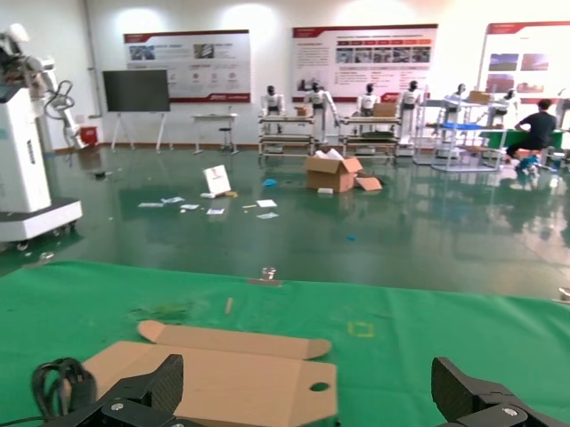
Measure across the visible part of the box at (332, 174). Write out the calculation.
Actual span ≈ 57.3 cm
Opposite edges: (307, 174), (353, 175)
Span in pixels = √((353 - 307)² + (175 - 174)²) = 46 px
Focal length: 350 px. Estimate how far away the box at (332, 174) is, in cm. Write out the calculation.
Distance from the camera = focal length × actual span / span in pixels = 350 × 57.3 / 46 = 436.0 cm
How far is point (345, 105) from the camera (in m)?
6.832
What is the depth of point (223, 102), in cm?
696.0
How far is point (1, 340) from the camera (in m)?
0.540
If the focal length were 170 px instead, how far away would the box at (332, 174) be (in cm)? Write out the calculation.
Distance from the camera = focal length × actual span / span in pixels = 170 × 57.3 / 46 = 211.8 cm
